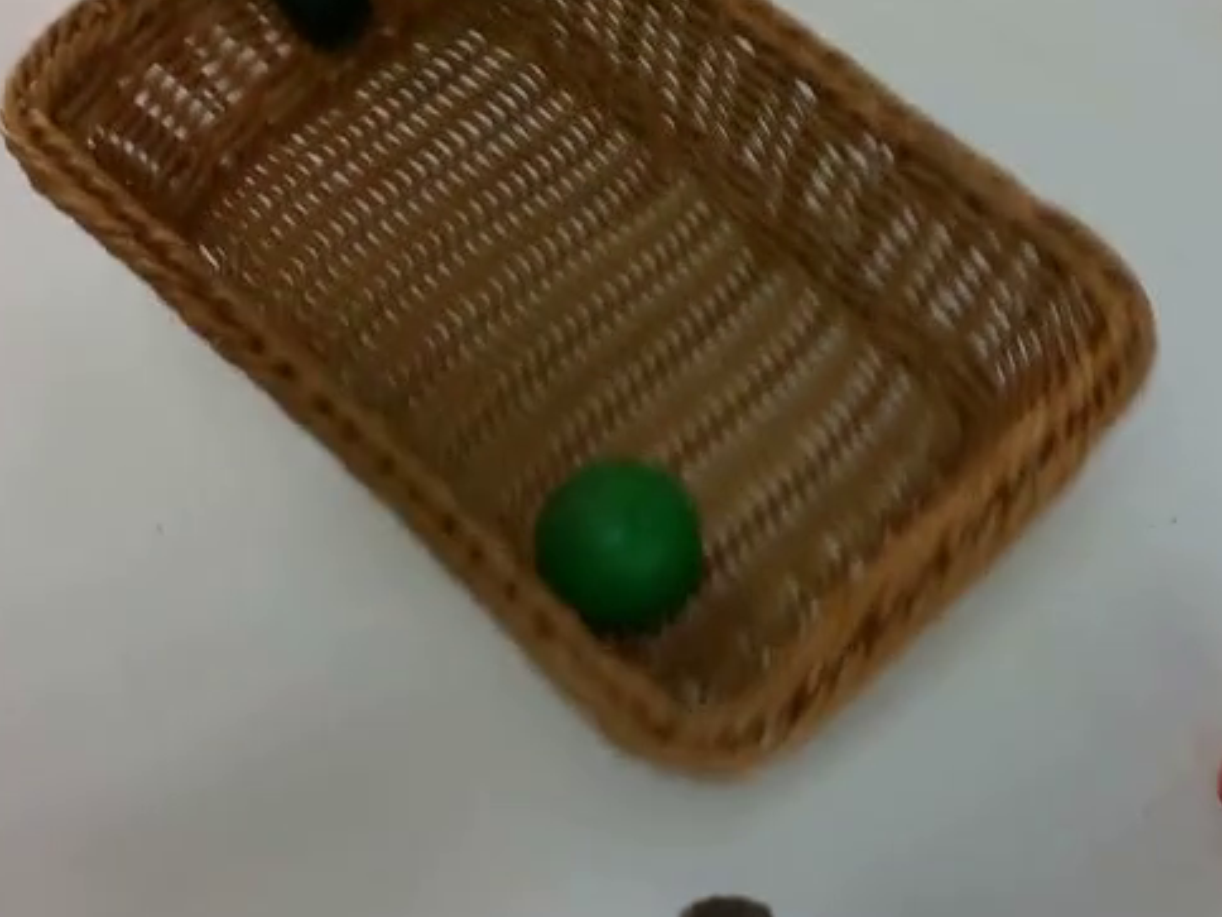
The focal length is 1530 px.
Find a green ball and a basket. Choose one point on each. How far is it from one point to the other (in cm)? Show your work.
Green ball: at (617, 529), depth ≈ 48.7 cm
Basket: at (587, 213), depth ≈ 60.6 cm
Gap in the image plane ≈ 13.0 cm
Depth gap = 60.6 - 48.7 = 11.9 cm
Total distance = √(gap in the image plane² + depth gap²) = √(13.0² + 11.9²) = 17.6 cm
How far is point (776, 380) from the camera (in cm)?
57.1
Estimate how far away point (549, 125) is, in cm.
62.7
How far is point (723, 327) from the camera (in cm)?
58.2
